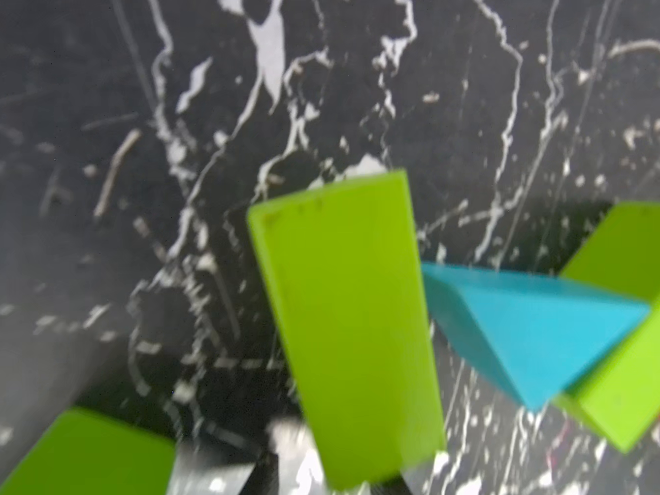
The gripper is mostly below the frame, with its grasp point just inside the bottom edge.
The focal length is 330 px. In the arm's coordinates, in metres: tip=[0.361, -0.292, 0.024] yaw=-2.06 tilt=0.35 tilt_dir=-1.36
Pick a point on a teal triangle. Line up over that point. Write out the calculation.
Teal triangle: pixel (530, 328)
Going straight down, the gripper lands at: (323, 457)
Offset right in the picture ≈ 0.039 m
Offset up in the picture ≈ 0.047 m
Picture right, in the arm's axes = (cos(yaw), sin(yaw)) = (cos(-2.06), sin(-2.06)) = (-0.470, -0.883)
Picture up, in the arm's axes = (-sin(yaw), cos(yaw)) = (0.883, -0.470)
Move = offset right * picture right + offset up * picture up = 0.039 * (-0.470, -0.883) + 0.047 * (0.883, -0.470) = (0.023, -0.057) m
Goal = tip + move = (0.361, -0.292) + (0.023, -0.057) = (0.384, -0.349) m
Length of the move = sqrt(0.023^2 + (-0.057)^2) = 0.061 m
Lined up before the move (within 0.02 m)? 0.061 >= 0.02, so no
